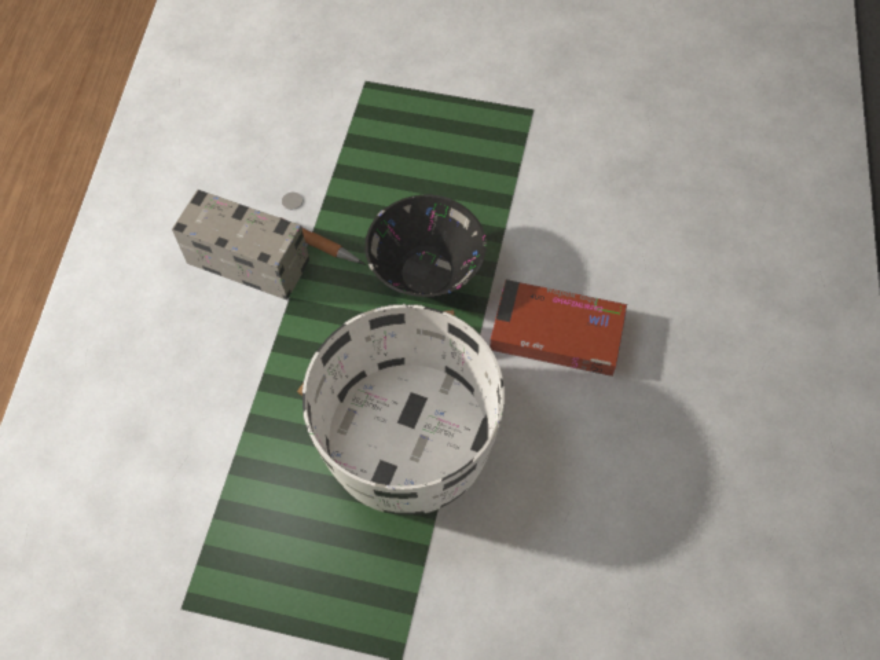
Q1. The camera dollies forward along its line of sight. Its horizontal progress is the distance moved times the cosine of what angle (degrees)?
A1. 62

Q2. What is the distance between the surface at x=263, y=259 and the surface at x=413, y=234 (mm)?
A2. 174

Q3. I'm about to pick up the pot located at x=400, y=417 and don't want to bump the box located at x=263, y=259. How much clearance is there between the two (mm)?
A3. 120

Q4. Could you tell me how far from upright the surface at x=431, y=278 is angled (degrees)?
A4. 90

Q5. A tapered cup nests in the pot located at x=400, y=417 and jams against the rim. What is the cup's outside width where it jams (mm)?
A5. 184

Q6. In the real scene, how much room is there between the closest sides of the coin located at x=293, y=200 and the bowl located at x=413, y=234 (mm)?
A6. 126

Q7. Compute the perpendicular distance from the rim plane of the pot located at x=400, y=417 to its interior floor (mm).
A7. 107

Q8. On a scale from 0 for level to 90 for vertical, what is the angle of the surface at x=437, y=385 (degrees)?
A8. 0

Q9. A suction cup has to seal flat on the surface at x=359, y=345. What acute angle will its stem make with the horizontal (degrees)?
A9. 5

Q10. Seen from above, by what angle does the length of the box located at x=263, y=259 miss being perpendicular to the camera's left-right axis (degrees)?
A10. 66

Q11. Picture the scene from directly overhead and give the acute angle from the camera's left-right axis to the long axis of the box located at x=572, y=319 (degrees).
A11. 14

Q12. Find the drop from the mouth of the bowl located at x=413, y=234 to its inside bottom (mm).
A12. 57

